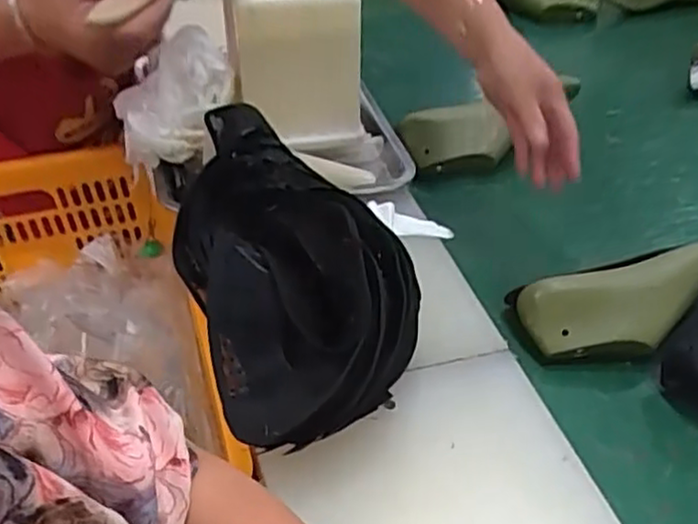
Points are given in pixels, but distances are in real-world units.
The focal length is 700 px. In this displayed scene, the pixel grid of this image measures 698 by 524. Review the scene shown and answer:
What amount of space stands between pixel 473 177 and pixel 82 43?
51.7cm

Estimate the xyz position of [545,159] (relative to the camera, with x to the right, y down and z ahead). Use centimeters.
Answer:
(21.5, -10.2, 80.7)

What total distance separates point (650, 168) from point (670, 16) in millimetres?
580

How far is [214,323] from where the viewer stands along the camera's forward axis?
25.04 inches

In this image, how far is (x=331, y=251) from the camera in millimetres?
604

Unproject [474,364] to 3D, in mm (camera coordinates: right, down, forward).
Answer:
(116, 98, 643)

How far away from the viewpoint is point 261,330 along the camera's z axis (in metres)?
0.625

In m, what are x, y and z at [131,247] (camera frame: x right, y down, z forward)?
(-0.331, -0.012, 1.101)

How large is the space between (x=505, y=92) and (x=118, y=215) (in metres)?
0.583

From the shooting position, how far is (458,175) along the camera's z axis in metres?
0.992

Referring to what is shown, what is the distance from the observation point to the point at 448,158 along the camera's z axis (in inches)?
38.83

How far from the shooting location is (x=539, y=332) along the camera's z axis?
0.694 meters

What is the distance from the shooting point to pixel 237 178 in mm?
677

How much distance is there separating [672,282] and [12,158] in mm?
857

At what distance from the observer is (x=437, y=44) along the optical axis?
3.649 ft

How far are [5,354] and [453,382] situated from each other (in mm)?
418

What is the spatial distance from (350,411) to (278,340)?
0.365 ft

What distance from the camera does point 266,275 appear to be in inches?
24.39
